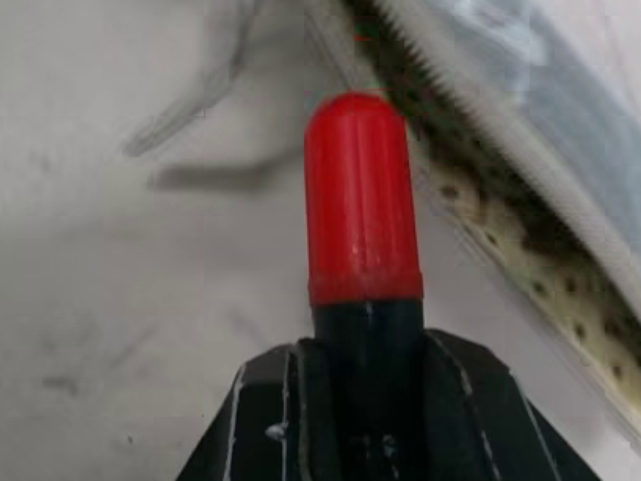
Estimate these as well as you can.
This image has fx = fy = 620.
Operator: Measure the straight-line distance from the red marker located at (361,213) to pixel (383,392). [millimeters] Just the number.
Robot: 26
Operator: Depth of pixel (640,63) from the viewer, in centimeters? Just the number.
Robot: 24.4
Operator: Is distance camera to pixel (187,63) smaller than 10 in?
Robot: Yep
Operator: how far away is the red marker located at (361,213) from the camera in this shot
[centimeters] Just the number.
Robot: 9.1
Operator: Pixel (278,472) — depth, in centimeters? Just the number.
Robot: 6.3
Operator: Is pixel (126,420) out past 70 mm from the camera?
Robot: Yep
